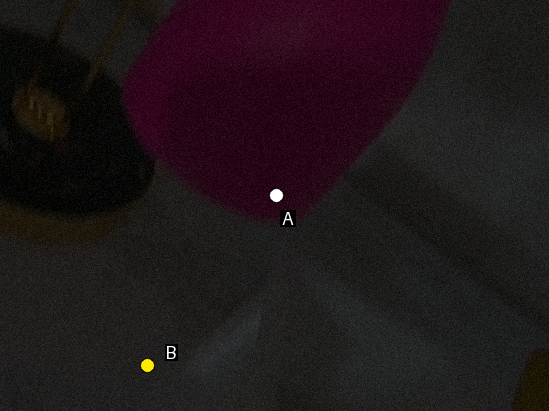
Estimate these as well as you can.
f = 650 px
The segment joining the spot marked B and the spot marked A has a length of 6.3 inches.
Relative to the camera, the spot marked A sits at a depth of 8.3 inches.
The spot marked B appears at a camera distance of 13.0 inches.
